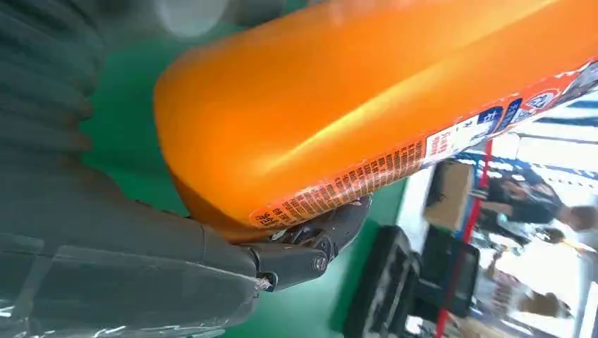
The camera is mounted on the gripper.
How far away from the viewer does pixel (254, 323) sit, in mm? 354 millimeters
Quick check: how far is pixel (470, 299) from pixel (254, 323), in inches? 58.4 inches
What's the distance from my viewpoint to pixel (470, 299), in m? 1.463 meters
